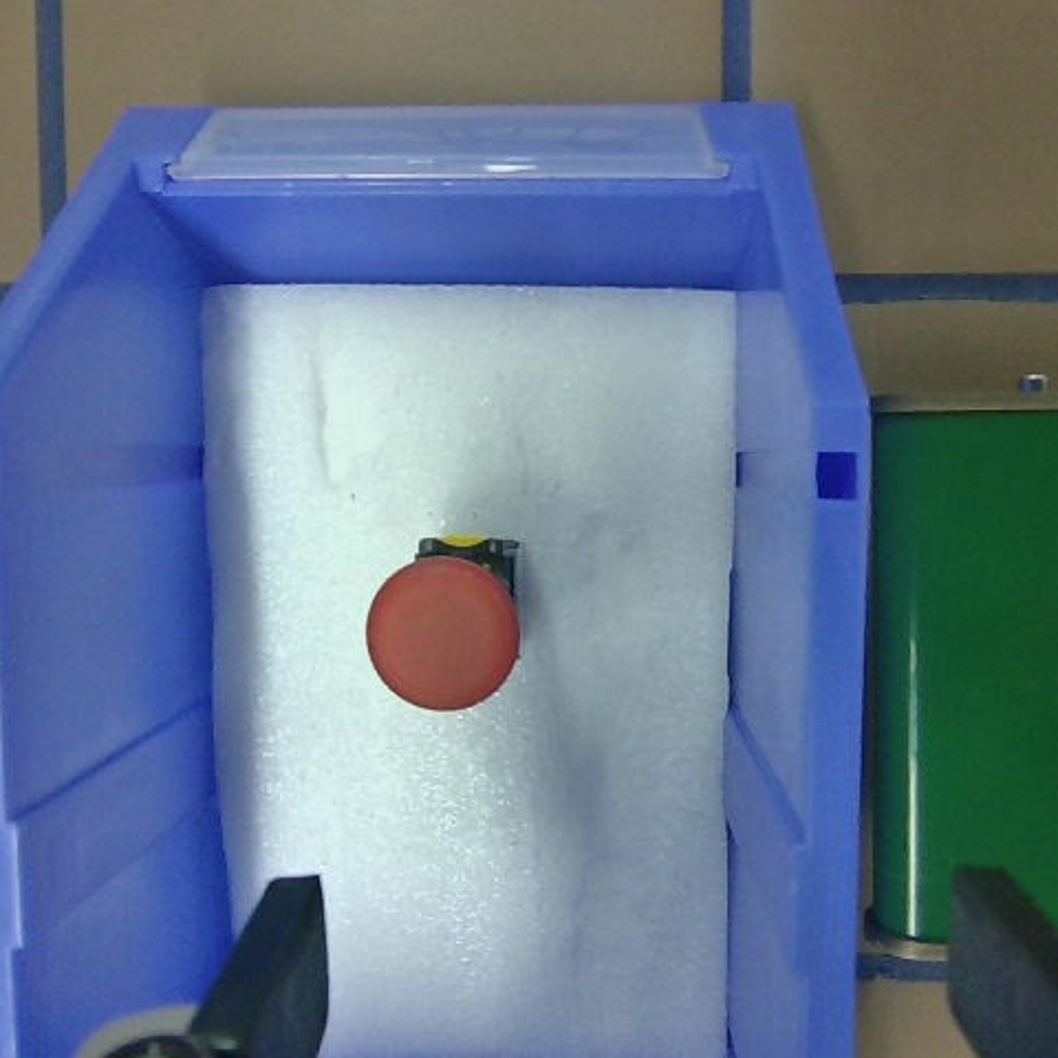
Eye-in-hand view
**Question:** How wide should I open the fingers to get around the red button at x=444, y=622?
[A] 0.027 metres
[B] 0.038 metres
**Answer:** [B] 0.038 metres

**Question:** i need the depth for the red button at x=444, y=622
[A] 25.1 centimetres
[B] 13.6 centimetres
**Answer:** [A] 25.1 centimetres

